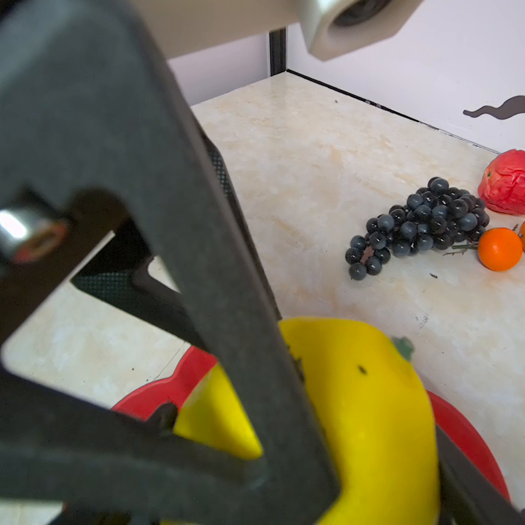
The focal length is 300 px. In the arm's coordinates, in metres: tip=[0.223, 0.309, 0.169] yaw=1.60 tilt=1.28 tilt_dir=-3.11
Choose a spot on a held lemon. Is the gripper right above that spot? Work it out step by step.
Held lemon: at (375, 406)
Spot straight below the gripper: (289, 418)
Offset right in the picture ~ 0.018 m
Offset up in the picture ~ -0.012 m (as if seen from straight overhead; perspective puts the point's pixel above the landing spot)
Picture right, in the arm's axes = (cos(yaw), sin(yaw)) = (cos(1.60), sin(1.60)) = (-0.029, 1.000)
Picture up, in the arm's axes = (-sin(yaw), cos(yaw)) = (-1.000, -0.029)
Move = offset right * picture right + offset up * picture up = 0.018 * (-0.029, 1.000) + (-0.012) * (-1.000, -0.029) = (0.011, 0.018) m
Target = tip + move = (0.223, 0.309) + (0.011, 0.018) = (0.234, 0.327) m
Length of the move = sqrt(0.011**2 + 0.018**2) = 0.021 m
Lined up (within 0.02 m)? 0.021 >= 0.02, so no
